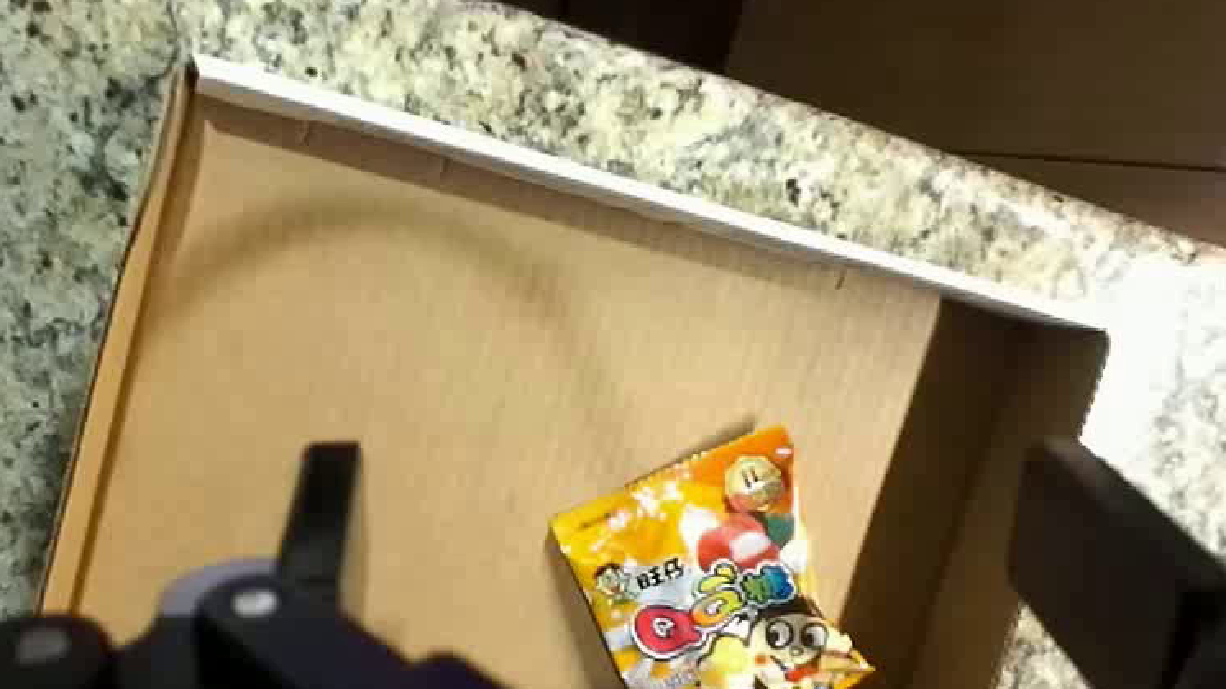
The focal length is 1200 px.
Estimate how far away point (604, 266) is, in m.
0.407
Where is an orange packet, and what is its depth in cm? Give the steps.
Location: (704, 583)
Edges: (609, 655), (810, 565)
Size in pixels = √((810 − 609)² + (655 − 565)²) = 220 px
Real size ≈ 8.0 cm
Distance from the camera = focal length × real size ÷ size in pixels = 1200 × 8.0 ÷ 220 = 43.6 cm
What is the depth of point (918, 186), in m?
0.449
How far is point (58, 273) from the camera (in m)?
0.379
